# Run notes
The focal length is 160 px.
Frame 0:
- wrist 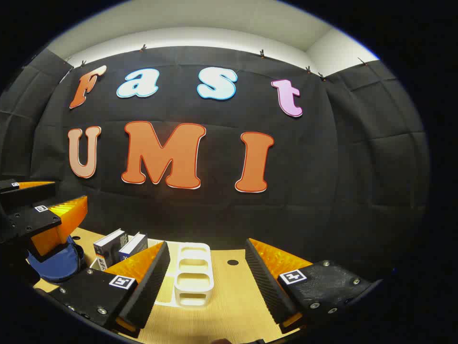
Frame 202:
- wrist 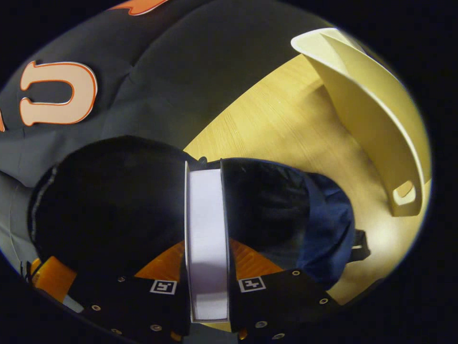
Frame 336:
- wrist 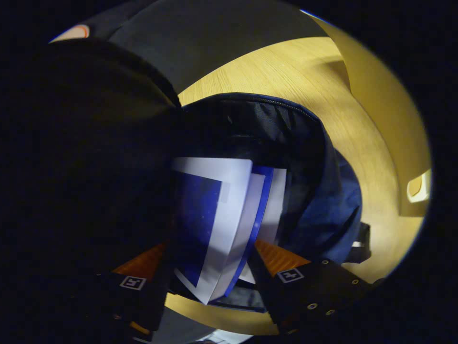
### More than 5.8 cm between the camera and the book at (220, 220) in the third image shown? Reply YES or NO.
YES

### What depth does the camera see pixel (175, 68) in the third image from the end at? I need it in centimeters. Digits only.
60.9

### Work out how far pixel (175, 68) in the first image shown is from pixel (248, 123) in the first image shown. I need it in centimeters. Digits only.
51.9

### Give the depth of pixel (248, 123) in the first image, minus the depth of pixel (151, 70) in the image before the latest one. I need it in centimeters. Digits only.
43.1

